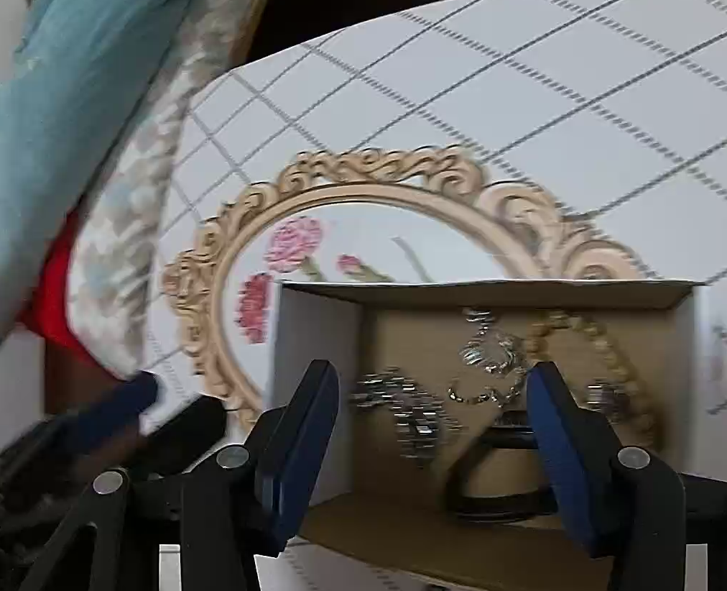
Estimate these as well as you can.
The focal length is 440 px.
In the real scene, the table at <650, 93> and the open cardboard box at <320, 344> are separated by 22.5 cm, point to point.
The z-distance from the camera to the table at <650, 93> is 18.3 cm.
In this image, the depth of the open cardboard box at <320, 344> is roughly 23.0 cm.
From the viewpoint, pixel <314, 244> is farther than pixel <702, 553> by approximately 14.8 cm.
